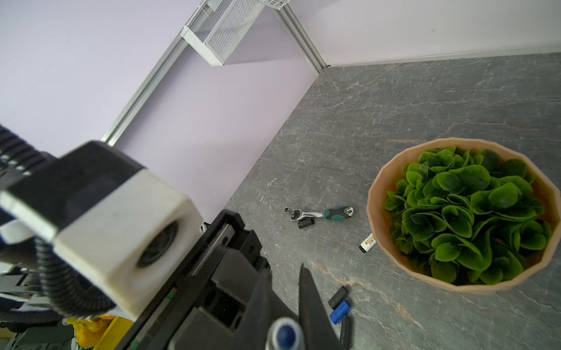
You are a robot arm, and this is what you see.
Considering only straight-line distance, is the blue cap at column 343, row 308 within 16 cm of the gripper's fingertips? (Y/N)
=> N
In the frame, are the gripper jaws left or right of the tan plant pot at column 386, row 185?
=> left
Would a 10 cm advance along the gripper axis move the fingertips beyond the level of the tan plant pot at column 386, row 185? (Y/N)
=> N
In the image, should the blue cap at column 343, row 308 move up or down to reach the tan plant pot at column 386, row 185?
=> up
